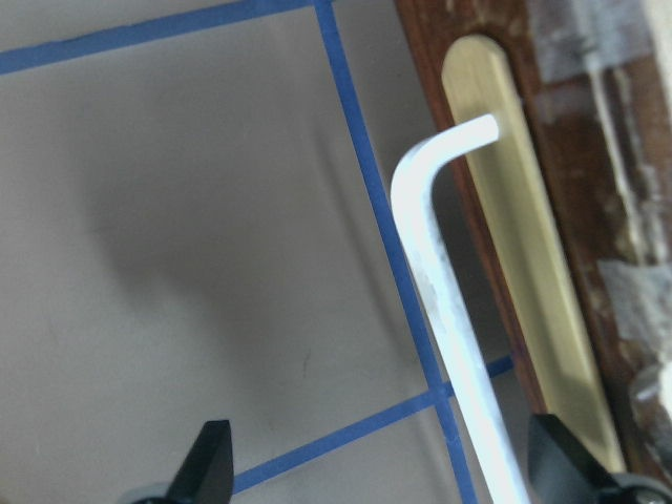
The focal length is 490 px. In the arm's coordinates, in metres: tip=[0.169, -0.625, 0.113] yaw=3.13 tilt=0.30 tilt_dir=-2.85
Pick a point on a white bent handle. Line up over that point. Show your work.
White bent handle: at (416, 172)
Where the gripper would land: (304, 352)
Gap right in the image ≈ -0.001 m
Gap up in the image ≈ 0.079 m
Image right, in the arm's axes = (cos(yaw), sin(yaw)) = (cos(3.13), sin(3.13)) = (-1.000, 0.012)
Image up, in the arm's axes = (-sin(yaw), cos(yaw)) = (-0.012, -1.000)
Move = gap right · image right + gap up · image up = -0.001 · (-1.000, 0.012) + 0.079 · (-0.012, -1.000) = (0.000, -0.079) m
Target = tip + move = (0.169, -0.625) + (0.000, -0.079) = (0.169, -0.704) m
Distance to move = √(0.000² + (-0.079)²) = 0.079 m
Lined up to begin with (within 0.02 m)? 0.079 ≥ 0.02, so no
